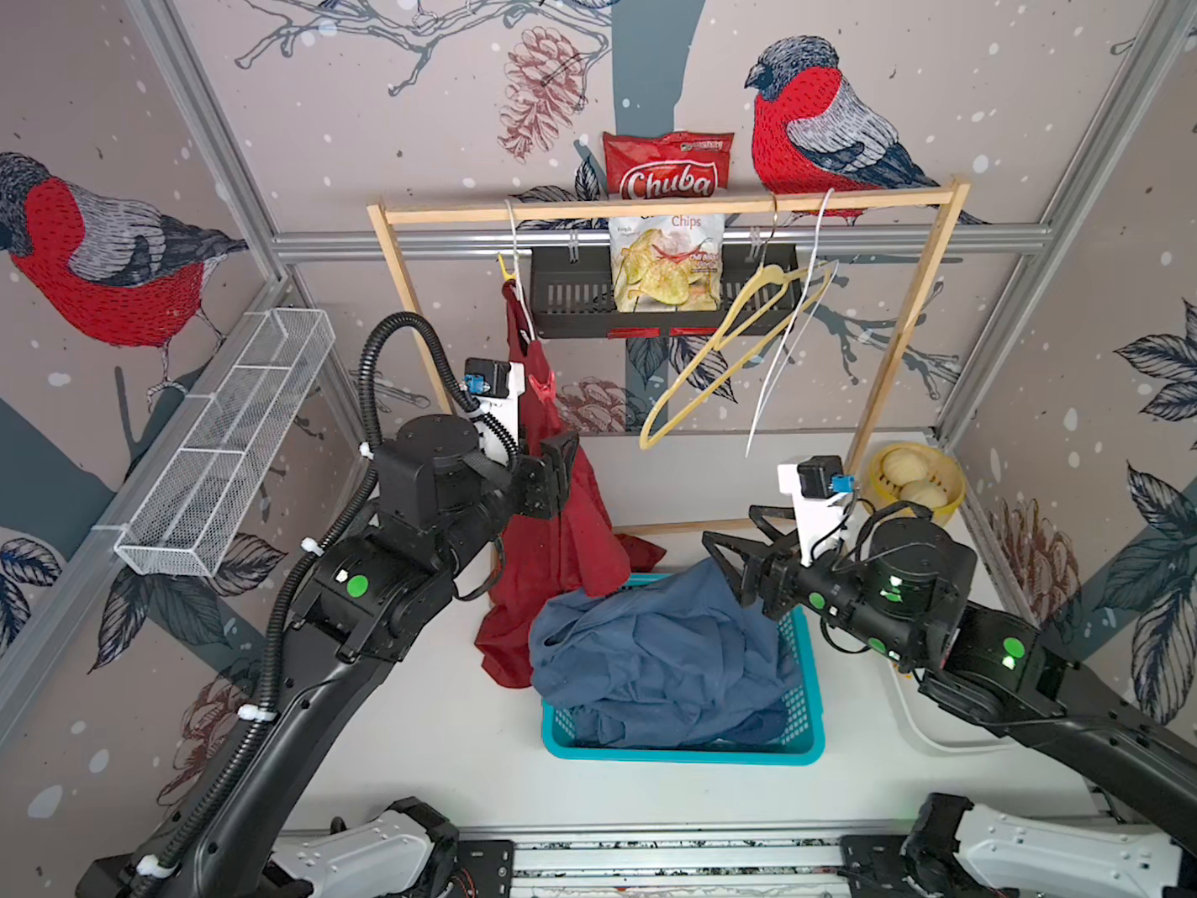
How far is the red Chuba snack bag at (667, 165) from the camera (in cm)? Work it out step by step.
Actual size ≈ 17.4 cm
Opposite edges: (605, 165), (729, 165)
Apparent size = 729 − 605 = 124 px
Focal length ≈ 610 px
Distance = focal length × actual size / apparent size = 610 × 17.4 / 124 = 85.6 cm
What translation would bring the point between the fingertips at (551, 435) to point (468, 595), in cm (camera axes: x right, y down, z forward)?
-6.1, 14.8, -9.9
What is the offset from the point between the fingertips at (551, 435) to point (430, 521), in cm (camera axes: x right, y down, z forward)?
-6.5, 7.8, -19.1
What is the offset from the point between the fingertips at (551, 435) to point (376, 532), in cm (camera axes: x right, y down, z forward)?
-11.4, 8.8, -16.8
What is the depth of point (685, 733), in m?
0.804
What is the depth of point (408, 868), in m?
0.617
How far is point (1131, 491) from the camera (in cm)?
83.1
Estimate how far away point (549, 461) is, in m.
0.534
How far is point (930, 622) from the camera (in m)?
0.455
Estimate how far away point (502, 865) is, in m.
0.750
